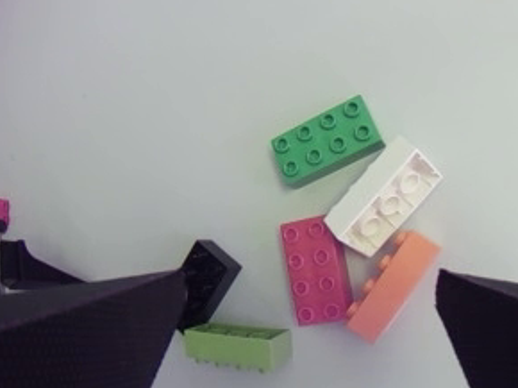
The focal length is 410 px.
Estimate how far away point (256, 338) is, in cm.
22.2
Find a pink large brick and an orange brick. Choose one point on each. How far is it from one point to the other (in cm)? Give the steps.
Pink large brick: at (315, 251), depth ≈ 23.2 cm
Orange brick: at (406, 265), depth ≈ 20.3 cm
Difference across the image ≈ 4.7 cm
Depth difference = 23.2 − 20.3 = 2.9 cm
Total distance = √(difference across the image² + depth difference²) = √(4.7² + 2.9²) = 5.5 cm
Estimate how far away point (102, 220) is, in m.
0.318
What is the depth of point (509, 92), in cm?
22.5
